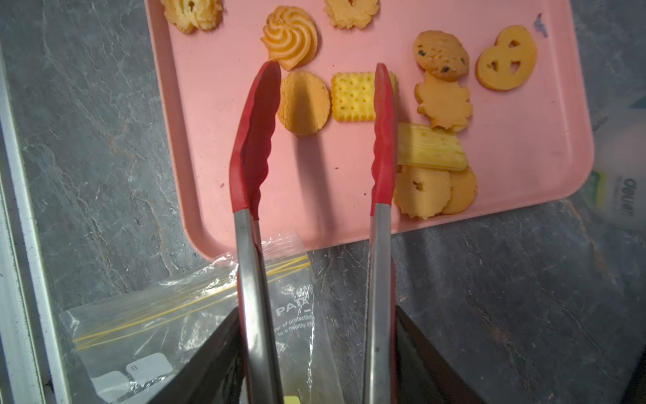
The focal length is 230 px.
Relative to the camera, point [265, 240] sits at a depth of 6.7 inches.
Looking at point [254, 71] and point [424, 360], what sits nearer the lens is point [424, 360].
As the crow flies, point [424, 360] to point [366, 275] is 4.4 inches.
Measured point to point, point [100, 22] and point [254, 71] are 4.8 inches apart.
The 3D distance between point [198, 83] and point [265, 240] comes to 4.8 inches.
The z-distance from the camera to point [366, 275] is 7.0 inches.
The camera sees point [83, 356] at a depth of 6.3 inches.
